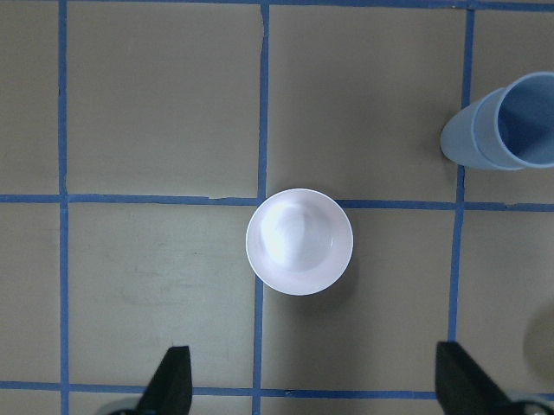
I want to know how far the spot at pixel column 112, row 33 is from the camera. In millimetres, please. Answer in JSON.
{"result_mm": 475}
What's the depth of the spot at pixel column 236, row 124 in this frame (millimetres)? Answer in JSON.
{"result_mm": 482}
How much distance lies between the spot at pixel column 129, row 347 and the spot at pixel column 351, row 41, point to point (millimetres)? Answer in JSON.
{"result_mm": 460}
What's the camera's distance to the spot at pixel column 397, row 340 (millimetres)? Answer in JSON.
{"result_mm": 498}
